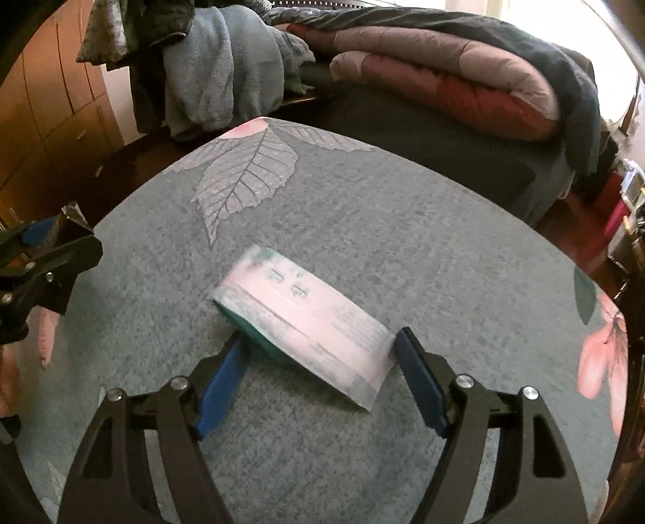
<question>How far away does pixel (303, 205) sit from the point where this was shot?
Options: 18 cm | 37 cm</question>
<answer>18 cm</answer>
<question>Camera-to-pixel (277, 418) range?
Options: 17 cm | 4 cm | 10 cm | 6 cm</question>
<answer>10 cm</answer>
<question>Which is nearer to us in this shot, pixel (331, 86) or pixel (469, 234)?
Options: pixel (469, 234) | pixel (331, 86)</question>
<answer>pixel (469, 234)</answer>
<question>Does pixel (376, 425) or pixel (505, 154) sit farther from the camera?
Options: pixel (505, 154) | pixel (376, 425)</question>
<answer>pixel (505, 154)</answer>
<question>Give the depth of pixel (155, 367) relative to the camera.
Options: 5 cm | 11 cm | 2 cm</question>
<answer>11 cm</answer>
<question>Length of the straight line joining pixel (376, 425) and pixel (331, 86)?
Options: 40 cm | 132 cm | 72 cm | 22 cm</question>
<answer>72 cm</answer>
